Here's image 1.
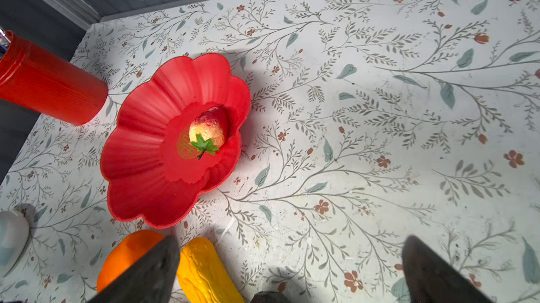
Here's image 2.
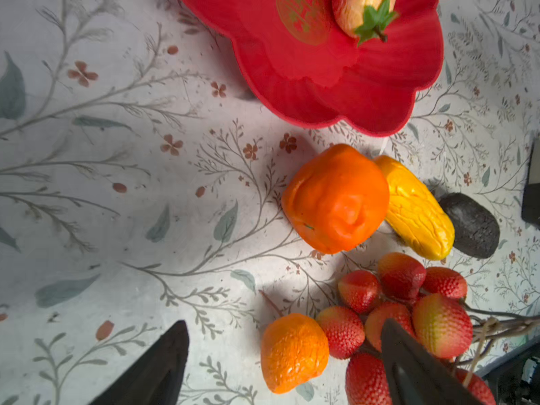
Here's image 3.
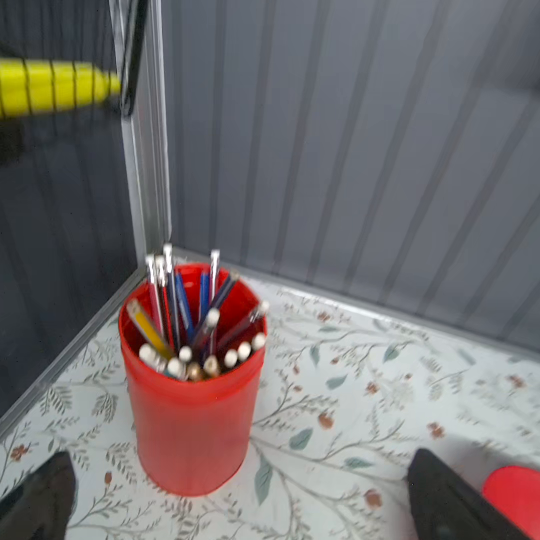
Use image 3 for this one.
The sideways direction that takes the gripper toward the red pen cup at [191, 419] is left.
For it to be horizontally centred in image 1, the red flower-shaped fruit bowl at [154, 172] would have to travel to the right.
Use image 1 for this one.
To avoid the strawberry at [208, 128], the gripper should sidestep right.
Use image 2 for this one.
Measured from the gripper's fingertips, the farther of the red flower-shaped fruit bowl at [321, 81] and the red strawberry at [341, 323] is the red flower-shaped fruit bowl.
